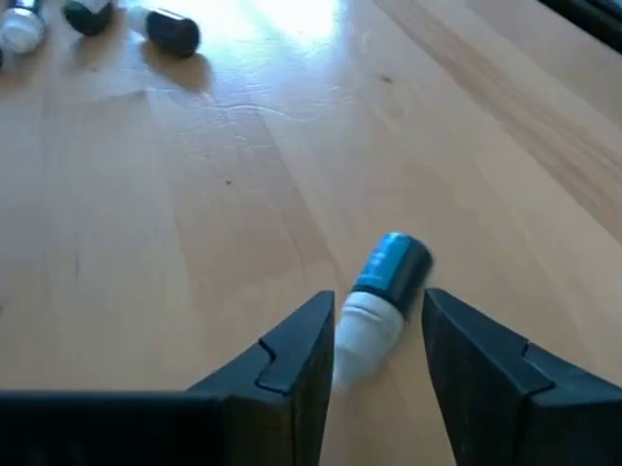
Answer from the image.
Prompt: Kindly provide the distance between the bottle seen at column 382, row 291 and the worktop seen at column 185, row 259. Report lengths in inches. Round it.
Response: 3 in

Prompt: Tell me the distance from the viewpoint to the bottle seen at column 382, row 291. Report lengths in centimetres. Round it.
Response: 12 cm

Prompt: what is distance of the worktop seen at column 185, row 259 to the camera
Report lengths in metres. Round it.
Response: 0.15 m

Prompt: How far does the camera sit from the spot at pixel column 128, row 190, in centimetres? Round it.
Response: 18 cm

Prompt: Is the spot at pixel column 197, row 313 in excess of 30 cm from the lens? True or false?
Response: false

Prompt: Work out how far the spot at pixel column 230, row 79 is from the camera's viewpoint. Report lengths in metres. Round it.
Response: 0.22 m

